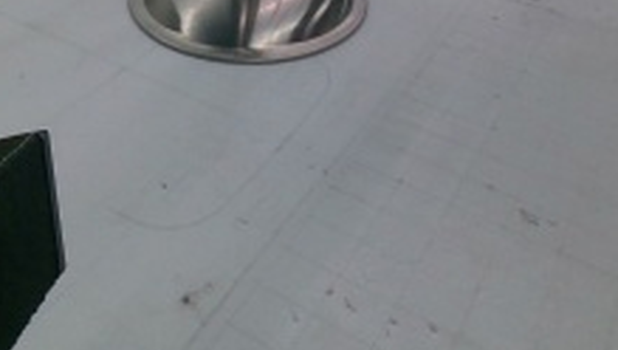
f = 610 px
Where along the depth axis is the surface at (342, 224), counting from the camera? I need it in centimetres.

25.6

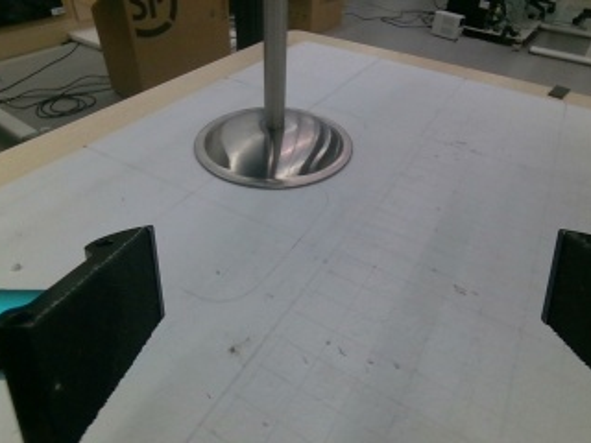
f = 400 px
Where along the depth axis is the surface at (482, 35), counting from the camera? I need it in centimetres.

284.2

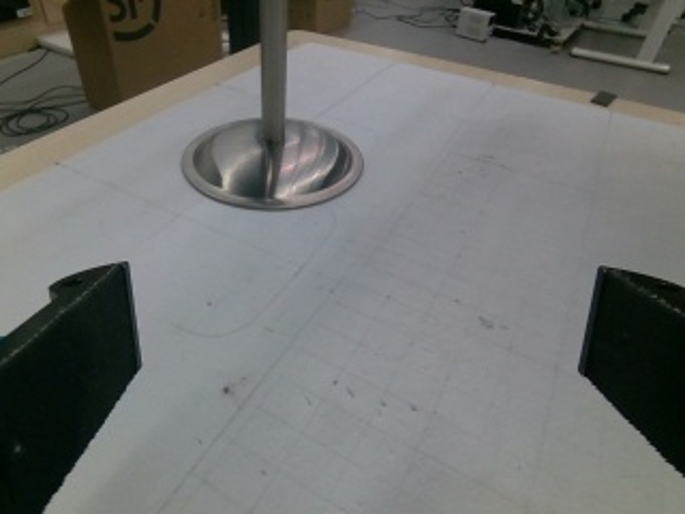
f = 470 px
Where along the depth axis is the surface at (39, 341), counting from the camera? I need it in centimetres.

6.3

